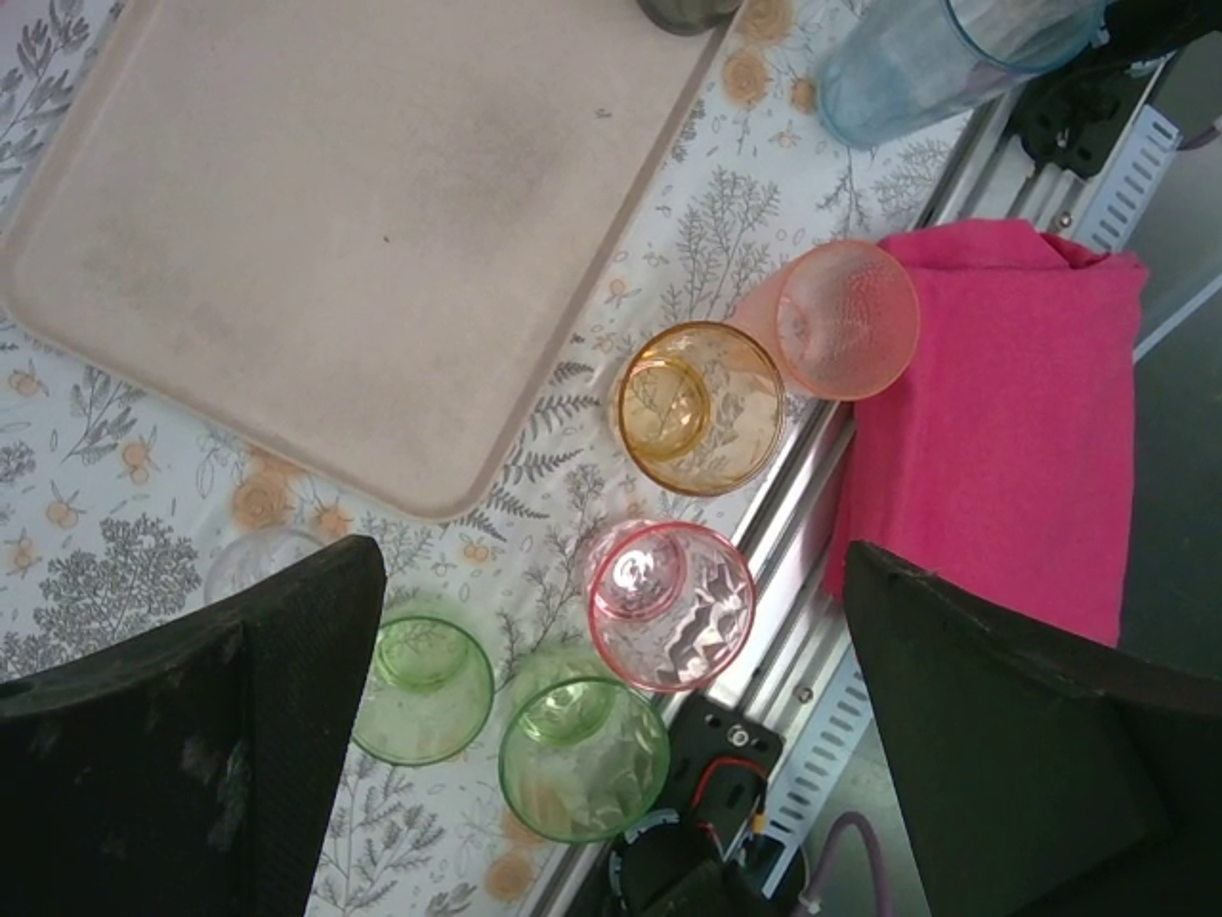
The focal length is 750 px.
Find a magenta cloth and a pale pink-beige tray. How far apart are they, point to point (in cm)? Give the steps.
Magenta cloth: pixel (990, 463), depth: about 43.2 cm
Pale pink-beige tray: pixel (329, 220), depth: about 39.9 cm
Offset in the image plane: about 39.4 cm
Depth offset = 43.2 - 39.9 = 3.3 cm
Total distance = sqrt(offset in the image plane^2 + depth offset^2) = sqrt(39.4^2 + 3.3^2) = 39.5 cm
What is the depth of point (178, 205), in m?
0.385
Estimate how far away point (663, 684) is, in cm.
36.8
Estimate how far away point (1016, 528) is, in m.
0.441
